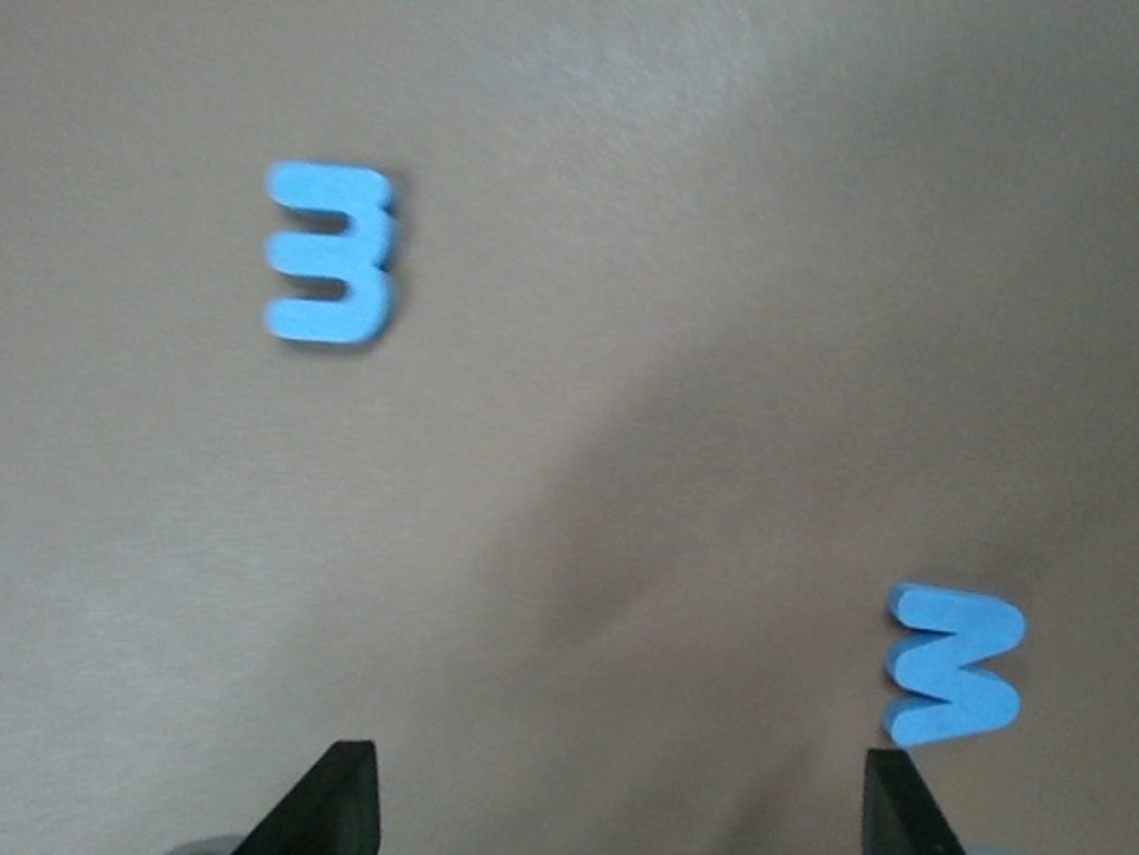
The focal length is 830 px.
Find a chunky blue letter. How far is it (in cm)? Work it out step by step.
Pixel: (963, 627)
Edges: (953, 736), (958, 591)
Size in the image = √((958 − 953)² + (736 − 591)²) = 145 px
Physical size ≈ 3.6 cm
Depth = focal length × physical size / size in the image = 830 × 3.6 / 145 = 20.6 cm
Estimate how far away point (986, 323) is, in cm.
19.4
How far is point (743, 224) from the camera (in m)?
0.187
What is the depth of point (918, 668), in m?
0.195
